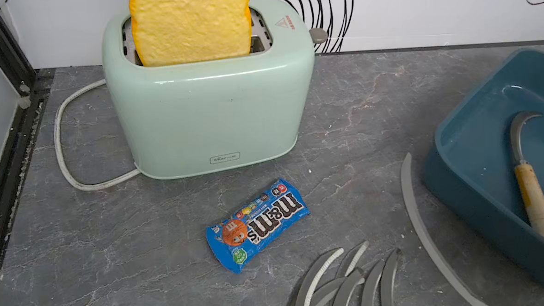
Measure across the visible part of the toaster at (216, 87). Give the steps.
True size ≈ 20.5 cm
Endpoints: (112, 101), (311, 75)
Size in pixels = √((311 - 112)² + (101 - 75)²) = 201 px
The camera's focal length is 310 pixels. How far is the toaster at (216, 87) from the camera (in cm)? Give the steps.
Distance from the camera = focal length × true size / size in pixels = 310 × 20.5 / 201 = 31.6 cm
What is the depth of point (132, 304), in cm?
33.0
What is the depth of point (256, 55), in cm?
31.5
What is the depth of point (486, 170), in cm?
46.0
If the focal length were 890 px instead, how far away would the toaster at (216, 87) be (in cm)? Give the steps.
Distance from the camera = focal length × true size / size in pixels = 890 × 20.5 / 201 = 90.8 cm
